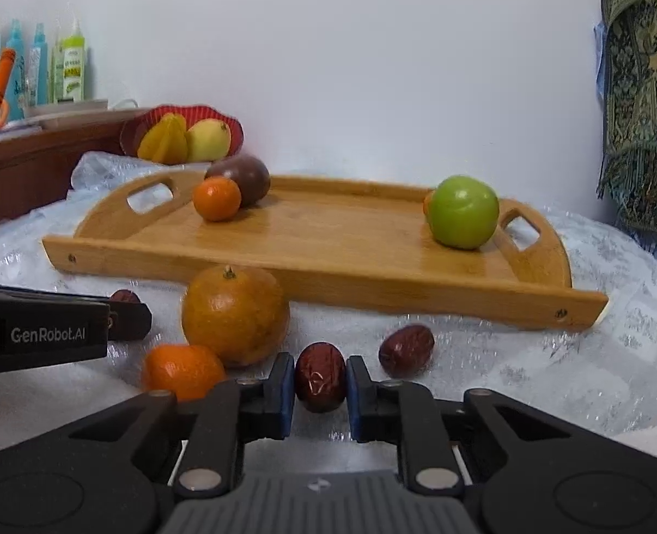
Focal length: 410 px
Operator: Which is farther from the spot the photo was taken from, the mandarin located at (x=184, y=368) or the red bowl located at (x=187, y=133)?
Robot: the red bowl
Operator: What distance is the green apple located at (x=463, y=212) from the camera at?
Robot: 0.293 m
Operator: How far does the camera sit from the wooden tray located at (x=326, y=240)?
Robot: 0.319 m
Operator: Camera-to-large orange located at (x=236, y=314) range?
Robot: 0.173 m
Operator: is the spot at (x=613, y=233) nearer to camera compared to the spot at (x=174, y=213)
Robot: no
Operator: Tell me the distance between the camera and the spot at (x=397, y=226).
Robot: 0.359 m
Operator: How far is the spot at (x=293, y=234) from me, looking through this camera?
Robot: 0.329 m
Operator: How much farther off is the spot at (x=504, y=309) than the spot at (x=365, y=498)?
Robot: 0.162 m
